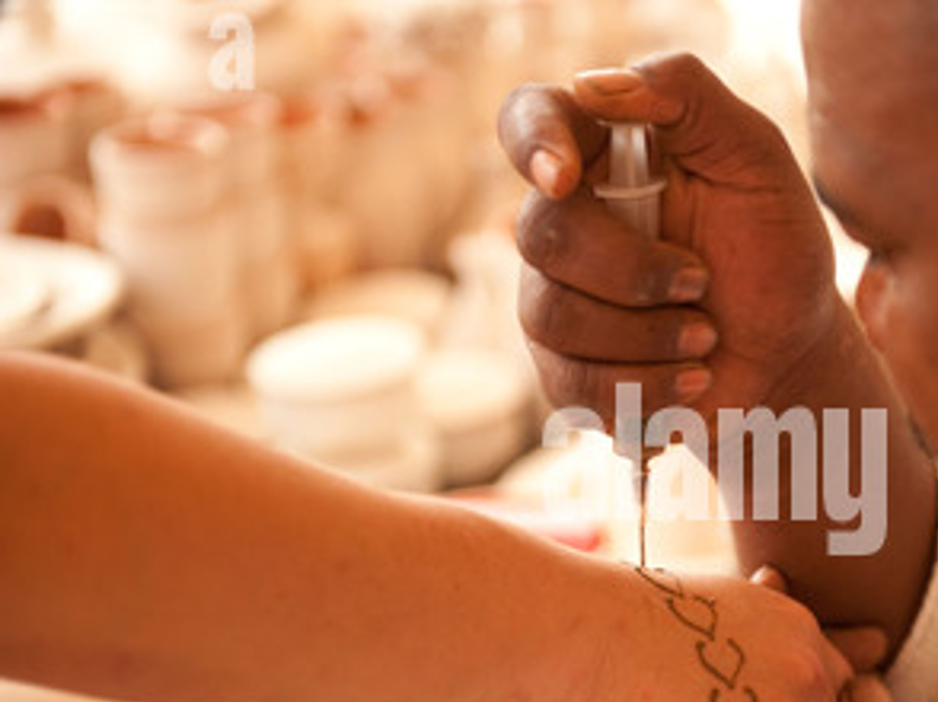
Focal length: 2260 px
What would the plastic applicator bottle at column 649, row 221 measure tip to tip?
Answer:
160 millimeters
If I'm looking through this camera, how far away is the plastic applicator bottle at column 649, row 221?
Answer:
825 millimeters
